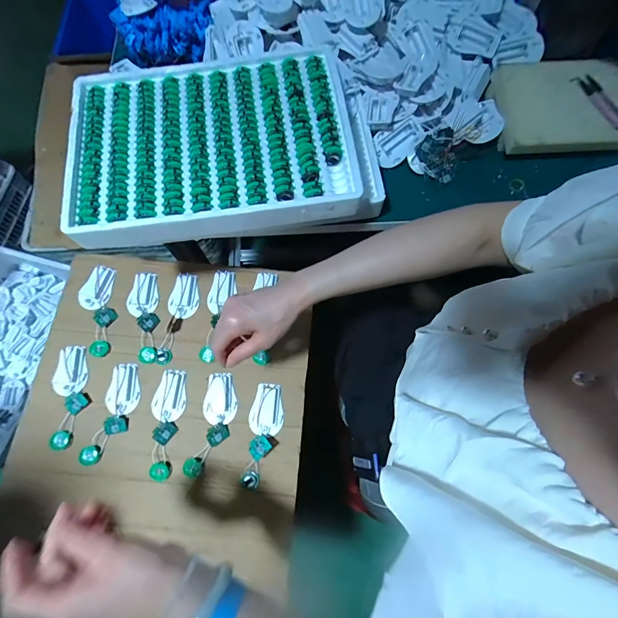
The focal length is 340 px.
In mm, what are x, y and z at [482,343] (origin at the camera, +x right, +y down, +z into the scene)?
(138, 27, 272)

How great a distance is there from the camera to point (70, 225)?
398 millimetres

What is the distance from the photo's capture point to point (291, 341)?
57.7 cm

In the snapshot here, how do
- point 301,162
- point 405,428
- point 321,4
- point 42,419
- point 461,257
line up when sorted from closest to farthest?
1. point 405,428
2. point 461,257
3. point 301,162
4. point 321,4
5. point 42,419

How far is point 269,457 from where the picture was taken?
0.530m

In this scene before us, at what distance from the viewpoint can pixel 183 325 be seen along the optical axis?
592 millimetres

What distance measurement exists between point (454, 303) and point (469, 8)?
410 millimetres

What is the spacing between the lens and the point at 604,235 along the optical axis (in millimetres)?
245

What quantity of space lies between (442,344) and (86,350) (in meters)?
0.556

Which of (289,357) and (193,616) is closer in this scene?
(193,616)

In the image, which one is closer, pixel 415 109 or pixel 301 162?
pixel 301 162

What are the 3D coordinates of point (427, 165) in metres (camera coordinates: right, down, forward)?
(0.172, -0.208, 0.496)

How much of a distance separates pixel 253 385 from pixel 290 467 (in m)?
0.139

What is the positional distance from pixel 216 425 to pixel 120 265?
1.105ft

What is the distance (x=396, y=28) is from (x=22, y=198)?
110.8 centimetres

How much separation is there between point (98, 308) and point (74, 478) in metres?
0.268

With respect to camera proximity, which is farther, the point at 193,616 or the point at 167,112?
the point at 167,112

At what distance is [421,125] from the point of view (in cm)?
49.3

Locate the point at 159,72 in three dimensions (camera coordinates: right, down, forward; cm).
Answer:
(-20.3, -32.2, 46.6)

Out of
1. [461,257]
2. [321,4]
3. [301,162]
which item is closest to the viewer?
[461,257]

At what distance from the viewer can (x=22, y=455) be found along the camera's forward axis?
20.37 inches

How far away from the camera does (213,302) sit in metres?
0.594

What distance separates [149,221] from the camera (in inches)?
16.02
